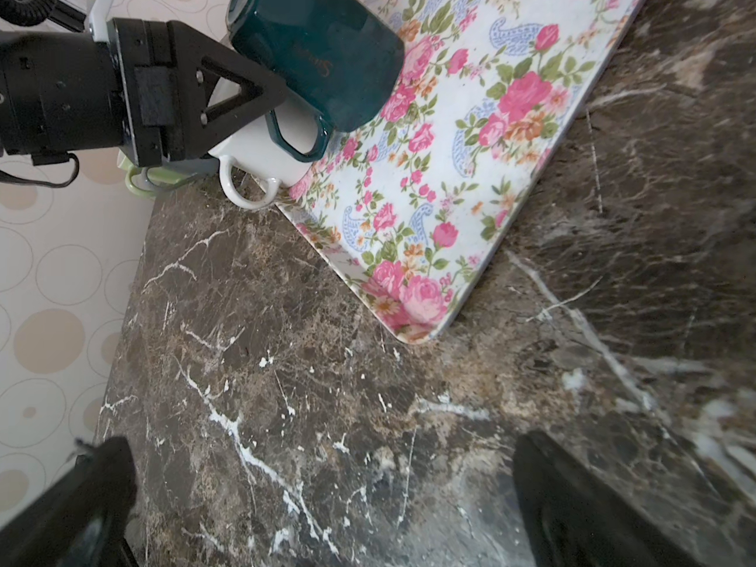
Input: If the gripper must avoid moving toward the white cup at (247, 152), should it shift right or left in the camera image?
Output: right
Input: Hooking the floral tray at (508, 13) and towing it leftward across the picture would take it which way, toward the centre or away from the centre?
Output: toward the centre
